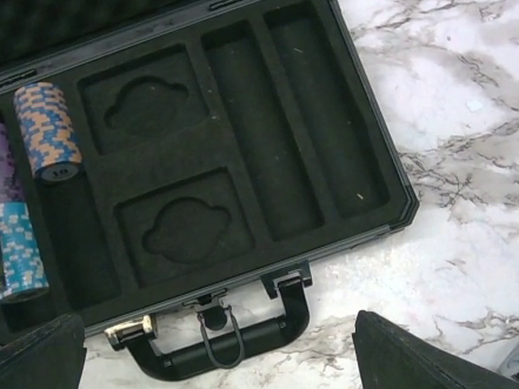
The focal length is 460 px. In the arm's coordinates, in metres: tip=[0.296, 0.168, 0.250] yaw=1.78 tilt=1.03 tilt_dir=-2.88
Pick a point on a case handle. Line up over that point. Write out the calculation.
Case handle: at (226, 350)
Going straight down, the gripper lands at: (255, 332)
Error right in the image ≈ -0.022 m
Error up in the image ≈ -0.014 m
Image right, in the arm's axes = (cos(yaw), sin(yaw)) = (cos(1.78), sin(1.78)) = (-0.208, 0.978)
Image up, in the arm's axes = (-sin(yaw), cos(yaw)) = (-0.978, -0.208)
Move = error right × image right + error up × image up = -0.022 × (-0.208, 0.978) + (-0.014) × (-0.978, -0.208) = (0.018, -0.019) m
Goal = tip + move = (0.296, 0.168) + (0.018, -0.019) = (0.314, 0.149) m
Distance to move = √(0.018² + (-0.019)²) = 0.026 m
Lined up already (within 0.02 m)? 0.026 ≥ 0.02, so no
